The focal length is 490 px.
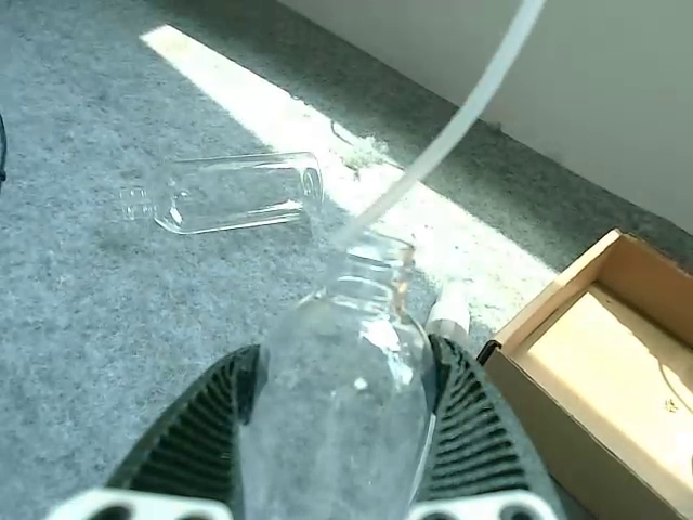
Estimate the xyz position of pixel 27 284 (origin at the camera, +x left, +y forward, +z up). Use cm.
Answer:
(16.4, 24.3, -1.2)

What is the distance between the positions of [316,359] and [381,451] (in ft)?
0.086

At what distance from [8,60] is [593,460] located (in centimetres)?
48.5

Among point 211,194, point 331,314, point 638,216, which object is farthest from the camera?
point 638,216

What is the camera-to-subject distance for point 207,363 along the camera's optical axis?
9.07 inches

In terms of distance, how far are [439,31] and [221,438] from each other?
472mm

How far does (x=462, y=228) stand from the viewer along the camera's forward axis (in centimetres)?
34.8

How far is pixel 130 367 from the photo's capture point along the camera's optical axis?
0.729 ft

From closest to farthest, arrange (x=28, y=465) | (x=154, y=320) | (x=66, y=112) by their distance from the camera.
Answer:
(x=28, y=465) < (x=154, y=320) < (x=66, y=112)

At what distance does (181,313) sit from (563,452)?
0.190m

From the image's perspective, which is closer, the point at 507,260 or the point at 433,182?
the point at 507,260

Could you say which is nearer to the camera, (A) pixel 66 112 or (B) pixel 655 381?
(B) pixel 655 381

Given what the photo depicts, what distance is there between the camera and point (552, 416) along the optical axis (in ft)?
0.677

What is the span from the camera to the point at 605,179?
0.426 meters

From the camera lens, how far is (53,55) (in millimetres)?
405

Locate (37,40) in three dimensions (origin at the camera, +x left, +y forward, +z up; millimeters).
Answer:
(277, 419, 190)

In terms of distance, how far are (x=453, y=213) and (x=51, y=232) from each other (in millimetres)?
255

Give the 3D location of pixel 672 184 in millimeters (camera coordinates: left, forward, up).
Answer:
(-252, 393, 61)

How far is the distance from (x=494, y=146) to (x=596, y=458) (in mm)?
309

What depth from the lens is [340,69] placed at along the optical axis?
49.6cm

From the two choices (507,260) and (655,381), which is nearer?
(655,381)

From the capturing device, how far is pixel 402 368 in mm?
114

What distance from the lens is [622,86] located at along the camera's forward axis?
1.273 ft
